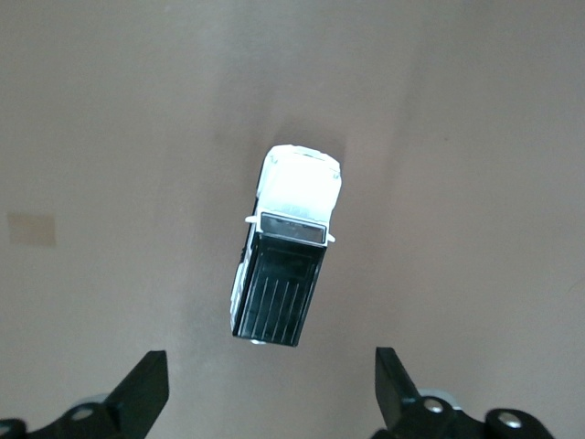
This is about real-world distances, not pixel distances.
The spot at column 59, row 257 lies at a distance from the spot at column 22, row 111 of about ten centimetres.
The spot at column 305, row 30 and the spot at column 570, row 112 sit about twenty centimetres from each other.
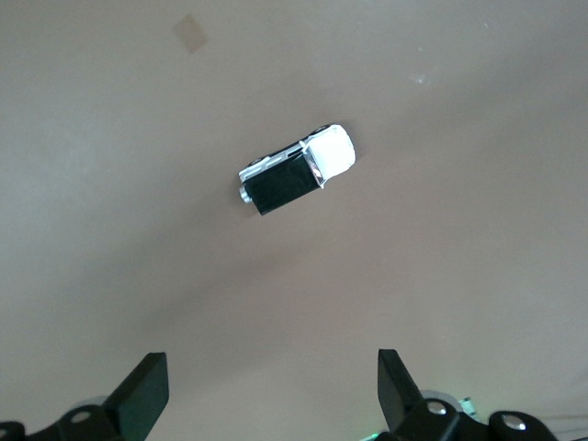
The spot at column 397, row 96 lies at a distance from the spot at column 396, row 291 of about twenty-five centimetres.
The spot at column 73, row 29 and the spot at column 306, row 182 sit about twenty-eight centimetres from each other.
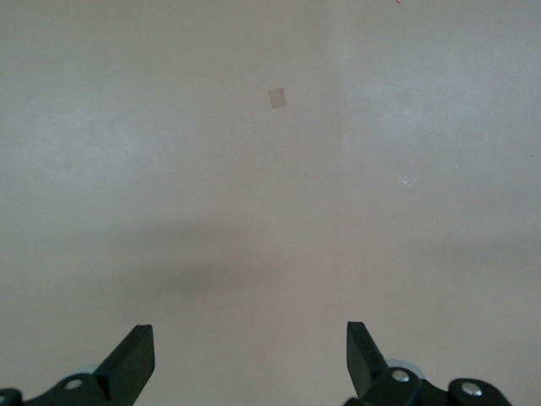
The spot at column 366, row 225 lies at a distance from the spot at column 15, row 326 of about sixty-seven centimetres.
The spot at column 191, row 36 and the spot at column 162, row 48 sit about five centimetres from each other.
